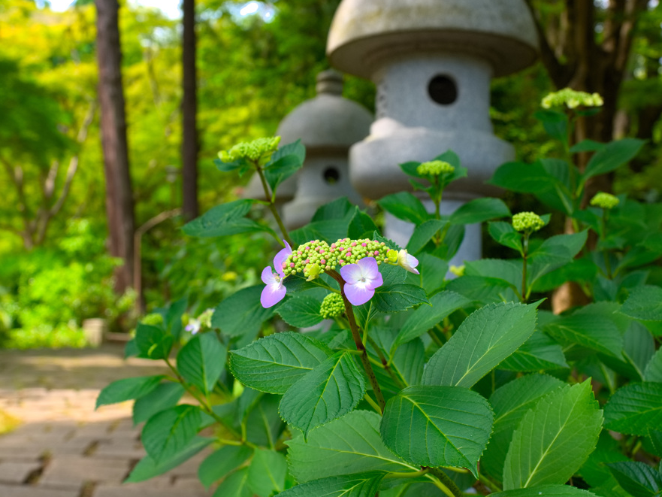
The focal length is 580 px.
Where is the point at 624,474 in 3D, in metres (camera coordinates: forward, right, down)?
(0.72, 0.37, 0.28)

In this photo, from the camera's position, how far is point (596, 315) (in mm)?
912

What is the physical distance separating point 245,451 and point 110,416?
11.3 feet

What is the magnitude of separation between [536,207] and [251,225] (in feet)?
21.3

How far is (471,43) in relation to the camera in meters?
3.42

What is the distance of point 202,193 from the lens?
65.6ft

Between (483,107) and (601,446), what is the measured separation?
3.03 m

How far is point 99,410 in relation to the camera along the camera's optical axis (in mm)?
4373

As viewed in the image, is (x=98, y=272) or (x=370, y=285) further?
(x=98, y=272)

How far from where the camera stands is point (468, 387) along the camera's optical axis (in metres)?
0.63

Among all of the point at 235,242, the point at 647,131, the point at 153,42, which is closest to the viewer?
the point at 235,242

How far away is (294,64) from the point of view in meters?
9.97

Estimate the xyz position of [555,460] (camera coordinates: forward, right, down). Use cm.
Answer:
(66, 26, 24)

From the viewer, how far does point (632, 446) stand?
1063mm

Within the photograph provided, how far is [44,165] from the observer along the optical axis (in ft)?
40.0

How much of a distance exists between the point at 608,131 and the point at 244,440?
17.3ft

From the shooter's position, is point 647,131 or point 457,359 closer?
point 457,359

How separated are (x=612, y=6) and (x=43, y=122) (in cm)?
1039

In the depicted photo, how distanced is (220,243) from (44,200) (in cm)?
1529

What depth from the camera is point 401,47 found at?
3.48 m

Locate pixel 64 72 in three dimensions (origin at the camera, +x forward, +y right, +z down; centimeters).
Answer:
(1616, -735, -486)

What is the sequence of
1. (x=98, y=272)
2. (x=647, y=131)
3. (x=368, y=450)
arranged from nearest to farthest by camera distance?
(x=368, y=450)
(x=647, y=131)
(x=98, y=272)

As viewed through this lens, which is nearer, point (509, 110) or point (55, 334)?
point (509, 110)
